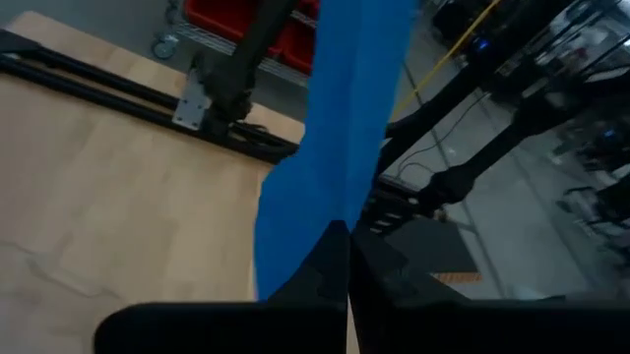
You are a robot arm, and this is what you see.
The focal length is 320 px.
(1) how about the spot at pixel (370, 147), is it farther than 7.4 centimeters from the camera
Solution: yes
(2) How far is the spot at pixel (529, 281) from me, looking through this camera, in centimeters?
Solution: That's 259.8 centimeters.
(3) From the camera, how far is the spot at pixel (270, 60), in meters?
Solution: Depth: 1.937 meters.
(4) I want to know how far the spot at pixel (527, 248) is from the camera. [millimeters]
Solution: Looks like 2922 millimeters.
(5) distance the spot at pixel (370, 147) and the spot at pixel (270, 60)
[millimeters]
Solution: It comes to 1978 millimeters.
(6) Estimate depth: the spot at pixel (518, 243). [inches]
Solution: Roughly 113.5 inches from the viewpoint.
